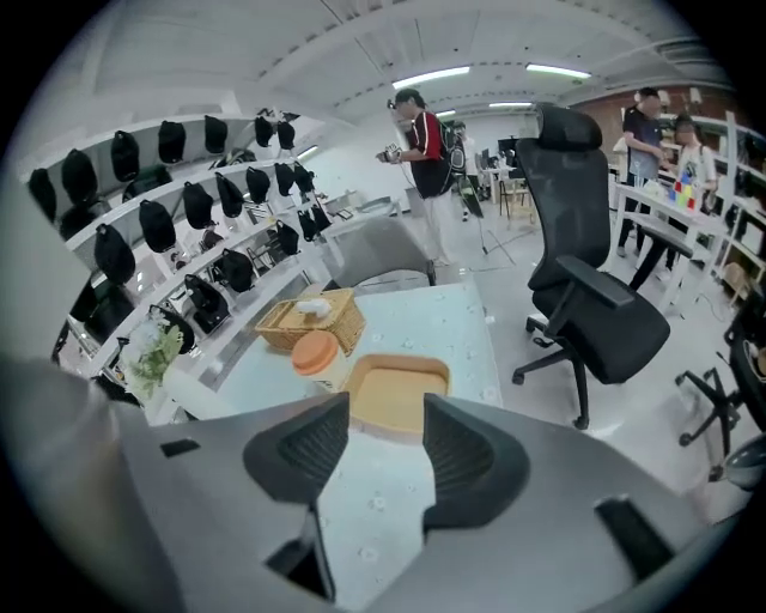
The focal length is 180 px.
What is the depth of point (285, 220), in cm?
119.2
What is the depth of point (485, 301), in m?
1.322
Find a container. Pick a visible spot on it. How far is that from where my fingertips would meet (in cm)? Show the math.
Where the fingertips would meet: pixel (375, 392), depth ≈ 10.7 cm
Container: pixel (317, 354), depth ≈ 26.0 cm
Ahead = object depth - fingertip depth = 26.0 - 10.7 = 15.3 cm
Right of the fingertips ≈ -9.7 cm
Down from the fingertips ≈ 1.9 cm
Distance = sqrt(ahead^2 + right^2 + down^2) = sqrt(15.3^2 + (-9.7)^2 + 1.9^2) = 18.2 cm
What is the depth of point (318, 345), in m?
0.274
